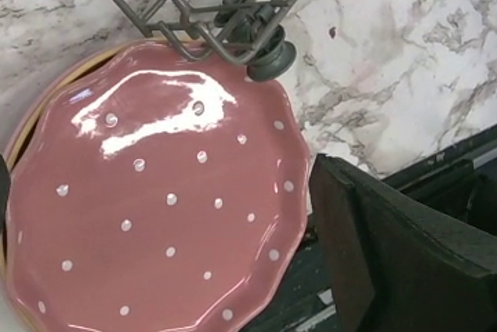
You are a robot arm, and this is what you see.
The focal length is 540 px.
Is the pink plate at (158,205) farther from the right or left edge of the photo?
Right
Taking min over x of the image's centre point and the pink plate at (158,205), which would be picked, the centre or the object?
The object
